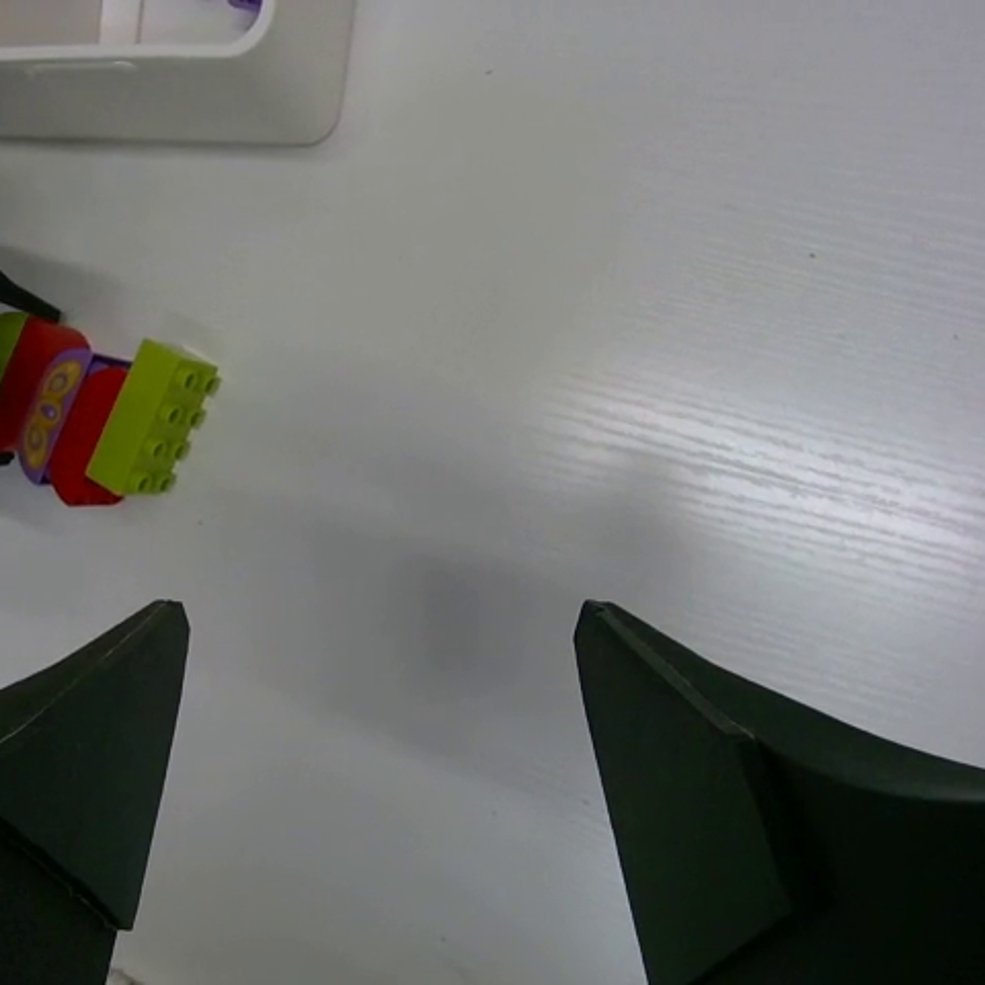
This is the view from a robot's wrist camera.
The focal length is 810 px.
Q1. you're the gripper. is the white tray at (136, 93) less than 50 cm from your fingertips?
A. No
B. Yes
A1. B.

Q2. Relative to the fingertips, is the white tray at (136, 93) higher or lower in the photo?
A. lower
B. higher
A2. B.

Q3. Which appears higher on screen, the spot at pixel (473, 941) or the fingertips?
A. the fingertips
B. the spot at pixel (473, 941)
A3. A.

